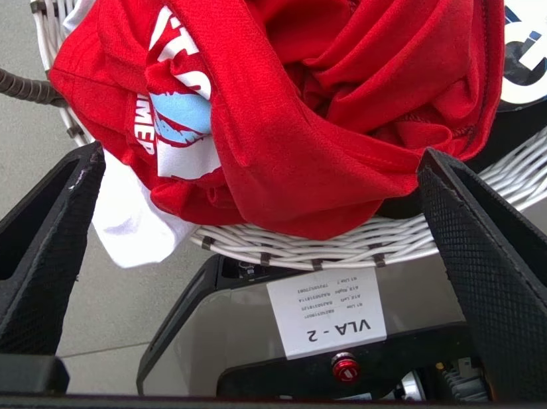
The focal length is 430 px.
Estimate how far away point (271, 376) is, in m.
0.479
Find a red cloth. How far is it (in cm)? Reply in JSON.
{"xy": [316, 85], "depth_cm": 19.8}
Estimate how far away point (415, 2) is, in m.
0.178
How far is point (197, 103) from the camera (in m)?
0.186
